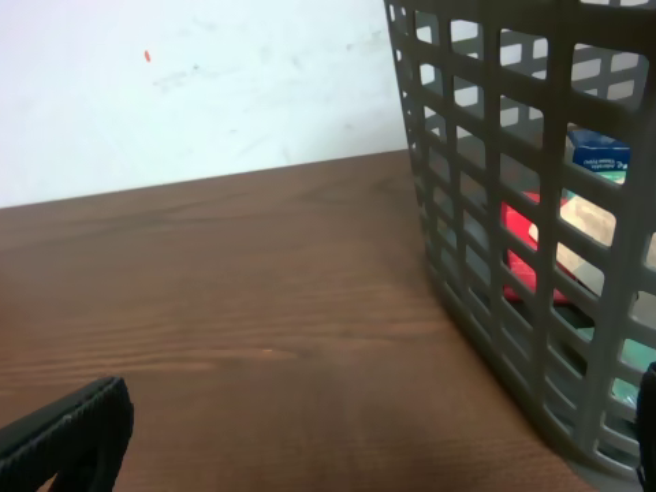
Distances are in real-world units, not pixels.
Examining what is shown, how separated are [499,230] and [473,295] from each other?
0.274ft

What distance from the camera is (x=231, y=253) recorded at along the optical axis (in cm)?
45.5

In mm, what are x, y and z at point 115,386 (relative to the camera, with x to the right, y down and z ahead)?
(-42, 28, 89)

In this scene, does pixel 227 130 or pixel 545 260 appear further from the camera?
pixel 227 130

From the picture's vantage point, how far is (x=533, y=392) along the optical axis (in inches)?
9.38

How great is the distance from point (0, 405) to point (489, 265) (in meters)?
0.358

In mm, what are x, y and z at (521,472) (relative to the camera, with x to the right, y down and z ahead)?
(105, 123, 236)

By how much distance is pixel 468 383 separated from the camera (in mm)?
287

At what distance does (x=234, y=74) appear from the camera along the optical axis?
55.0 centimetres

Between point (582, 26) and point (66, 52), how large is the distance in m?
0.588

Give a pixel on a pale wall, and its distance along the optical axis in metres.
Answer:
(146, 94), 0.560 metres

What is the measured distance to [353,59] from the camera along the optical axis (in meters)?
0.545

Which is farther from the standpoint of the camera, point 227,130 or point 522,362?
point 227,130

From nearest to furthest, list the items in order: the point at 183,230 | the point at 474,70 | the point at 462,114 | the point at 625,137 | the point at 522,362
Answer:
the point at 625,137, the point at 474,70, the point at 462,114, the point at 522,362, the point at 183,230

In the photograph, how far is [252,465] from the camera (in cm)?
26.3

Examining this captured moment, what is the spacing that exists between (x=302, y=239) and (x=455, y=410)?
23.9 centimetres

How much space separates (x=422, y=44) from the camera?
0.210 metres

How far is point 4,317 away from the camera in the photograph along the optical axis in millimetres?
420
